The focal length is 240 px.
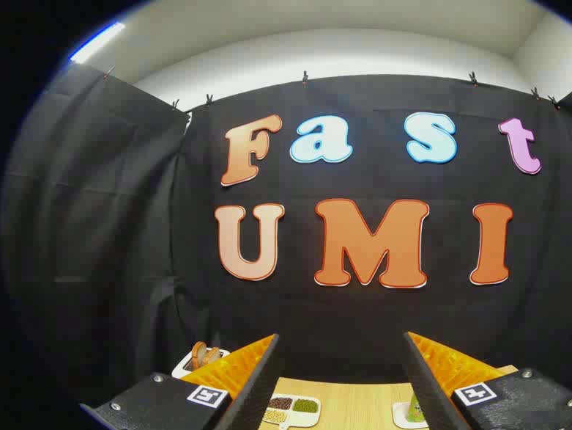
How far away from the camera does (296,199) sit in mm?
814

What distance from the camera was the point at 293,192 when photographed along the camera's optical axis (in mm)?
826

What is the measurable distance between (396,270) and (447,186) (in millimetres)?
345

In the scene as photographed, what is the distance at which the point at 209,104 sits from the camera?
1.16 metres

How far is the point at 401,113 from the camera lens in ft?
2.39

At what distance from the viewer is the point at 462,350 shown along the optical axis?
505 mm

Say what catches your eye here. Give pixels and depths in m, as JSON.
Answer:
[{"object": "white divided tray", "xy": [294, 409], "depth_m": 0.431}]

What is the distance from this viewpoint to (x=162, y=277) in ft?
2.95

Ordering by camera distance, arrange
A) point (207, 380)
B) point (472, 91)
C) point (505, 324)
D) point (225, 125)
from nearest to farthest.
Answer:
point (207, 380), point (505, 324), point (472, 91), point (225, 125)

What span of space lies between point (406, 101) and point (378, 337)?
0.97 m

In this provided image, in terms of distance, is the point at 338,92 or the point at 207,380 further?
the point at 338,92

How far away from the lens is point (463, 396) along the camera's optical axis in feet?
0.14

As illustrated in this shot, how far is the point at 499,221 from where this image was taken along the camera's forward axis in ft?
1.73

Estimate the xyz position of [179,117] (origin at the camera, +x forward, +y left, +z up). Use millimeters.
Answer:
(1170, 643, 633)

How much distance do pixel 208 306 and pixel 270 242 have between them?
1.464ft

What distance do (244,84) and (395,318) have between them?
140.6cm

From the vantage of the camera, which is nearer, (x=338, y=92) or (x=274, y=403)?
(x=274, y=403)

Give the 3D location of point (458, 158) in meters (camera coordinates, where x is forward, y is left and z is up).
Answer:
(0.616, -0.543, 0.234)
